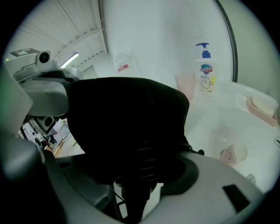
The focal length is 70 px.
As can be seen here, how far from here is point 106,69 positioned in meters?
3.027

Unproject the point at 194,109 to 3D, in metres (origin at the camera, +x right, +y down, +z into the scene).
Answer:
(0.184, -0.012, 0.185)

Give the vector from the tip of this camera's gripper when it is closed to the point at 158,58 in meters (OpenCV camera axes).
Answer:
(0.157, -0.496, 0.327)

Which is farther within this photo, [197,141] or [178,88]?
[178,88]

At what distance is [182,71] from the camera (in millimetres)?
324

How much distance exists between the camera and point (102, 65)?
2.864m

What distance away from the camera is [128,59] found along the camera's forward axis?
85.6 cm

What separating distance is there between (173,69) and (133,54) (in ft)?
2.334

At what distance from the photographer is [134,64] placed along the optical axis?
870mm

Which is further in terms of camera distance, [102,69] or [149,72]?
[102,69]

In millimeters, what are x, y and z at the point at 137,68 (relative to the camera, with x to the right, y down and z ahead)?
(-44, -680, 881)

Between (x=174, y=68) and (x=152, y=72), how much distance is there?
0.985ft

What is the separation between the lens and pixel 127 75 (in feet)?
3.200

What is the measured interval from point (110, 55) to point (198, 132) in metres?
4.154

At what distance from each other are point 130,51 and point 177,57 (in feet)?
2.727

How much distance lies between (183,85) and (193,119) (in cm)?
13.0

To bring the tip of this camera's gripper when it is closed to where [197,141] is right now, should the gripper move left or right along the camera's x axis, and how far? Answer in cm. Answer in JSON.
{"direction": "right", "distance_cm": 15.1}

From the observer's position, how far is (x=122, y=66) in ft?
2.931

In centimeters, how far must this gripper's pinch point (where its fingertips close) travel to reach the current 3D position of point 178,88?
25.5

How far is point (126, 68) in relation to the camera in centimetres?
91.3

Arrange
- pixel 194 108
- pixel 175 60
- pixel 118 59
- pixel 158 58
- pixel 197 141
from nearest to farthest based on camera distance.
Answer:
1. pixel 197 141
2. pixel 194 108
3. pixel 175 60
4. pixel 158 58
5. pixel 118 59

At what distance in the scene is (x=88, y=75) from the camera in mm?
2670

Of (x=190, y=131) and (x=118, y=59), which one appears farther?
(x=118, y=59)

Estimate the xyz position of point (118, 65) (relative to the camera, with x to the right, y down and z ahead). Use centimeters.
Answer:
(-34.2, -74.6, 88.3)

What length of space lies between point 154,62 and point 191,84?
1.560 ft

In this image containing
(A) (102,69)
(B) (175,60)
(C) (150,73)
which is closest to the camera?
(B) (175,60)
